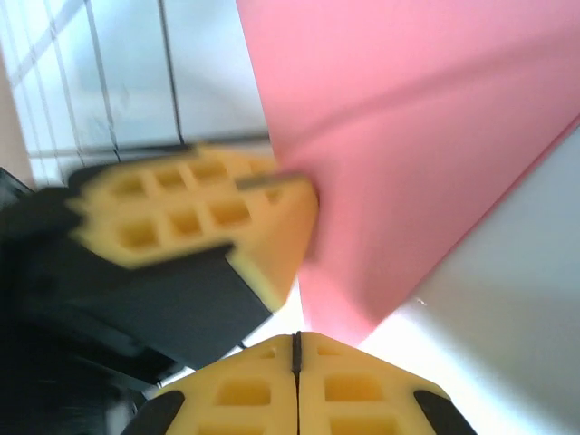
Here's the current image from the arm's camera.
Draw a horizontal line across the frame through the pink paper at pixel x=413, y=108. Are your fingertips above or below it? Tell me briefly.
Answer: The fingertips appear below the pink paper at pixel x=413, y=108 in the frame.
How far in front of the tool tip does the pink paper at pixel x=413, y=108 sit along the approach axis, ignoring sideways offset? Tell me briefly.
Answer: The pink paper: 2.5 cm.
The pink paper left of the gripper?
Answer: no
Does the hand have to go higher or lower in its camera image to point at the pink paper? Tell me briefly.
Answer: Up, in the camera frame.
